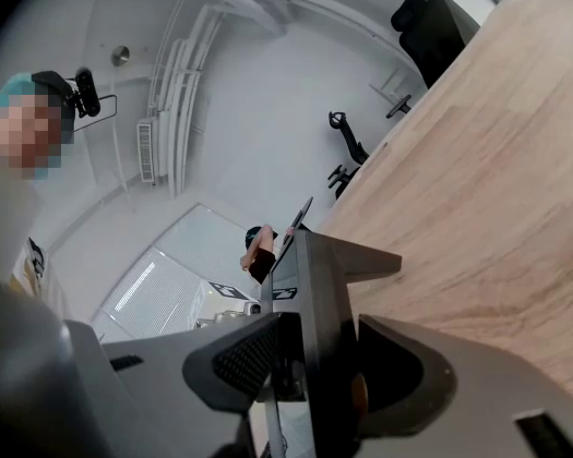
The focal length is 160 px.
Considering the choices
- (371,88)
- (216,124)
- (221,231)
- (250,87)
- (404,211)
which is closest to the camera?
(404,211)

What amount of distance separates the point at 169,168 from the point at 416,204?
8.854 feet

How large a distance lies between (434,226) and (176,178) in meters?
2.878

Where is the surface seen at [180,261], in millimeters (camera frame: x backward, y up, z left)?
(-1985, -400, 1378)

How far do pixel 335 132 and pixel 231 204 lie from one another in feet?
6.219

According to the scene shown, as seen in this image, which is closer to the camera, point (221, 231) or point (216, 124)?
point (216, 124)

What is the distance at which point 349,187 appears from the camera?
0.440 metres

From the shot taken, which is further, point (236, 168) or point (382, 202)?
point (236, 168)

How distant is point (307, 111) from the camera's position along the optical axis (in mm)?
1577

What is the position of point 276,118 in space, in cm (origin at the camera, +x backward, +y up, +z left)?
(-172.2, 127.3, 14.7)

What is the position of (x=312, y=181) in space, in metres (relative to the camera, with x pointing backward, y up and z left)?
(-2.025, 0.604, -0.321)

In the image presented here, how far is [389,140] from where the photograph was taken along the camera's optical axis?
322 millimetres

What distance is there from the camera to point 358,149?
1321mm

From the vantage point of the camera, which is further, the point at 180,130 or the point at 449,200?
the point at 180,130

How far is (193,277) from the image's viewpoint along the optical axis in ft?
6.334

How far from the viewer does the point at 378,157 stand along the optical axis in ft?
1.108

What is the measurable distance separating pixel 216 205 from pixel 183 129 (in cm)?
124.3

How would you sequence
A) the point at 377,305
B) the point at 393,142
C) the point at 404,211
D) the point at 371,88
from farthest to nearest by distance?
1. the point at 371,88
2. the point at 393,142
3. the point at 404,211
4. the point at 377,305

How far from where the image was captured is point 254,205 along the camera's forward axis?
2.548m

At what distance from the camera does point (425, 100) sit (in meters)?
0.220

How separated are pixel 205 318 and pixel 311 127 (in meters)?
1.964

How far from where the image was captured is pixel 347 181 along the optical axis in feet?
4.516

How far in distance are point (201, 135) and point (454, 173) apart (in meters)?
2.788
